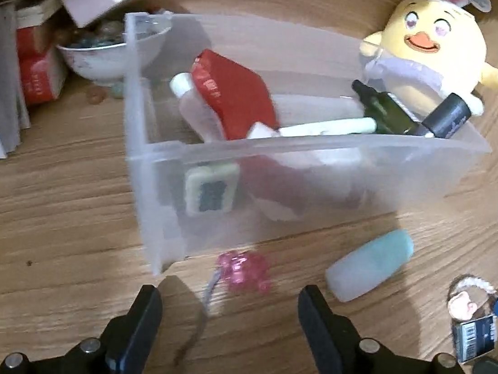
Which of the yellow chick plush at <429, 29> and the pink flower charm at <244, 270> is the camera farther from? The yellow chick plush.
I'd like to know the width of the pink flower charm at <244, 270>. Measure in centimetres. 2.4cm.
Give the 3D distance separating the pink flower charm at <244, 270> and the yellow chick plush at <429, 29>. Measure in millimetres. 351mm.
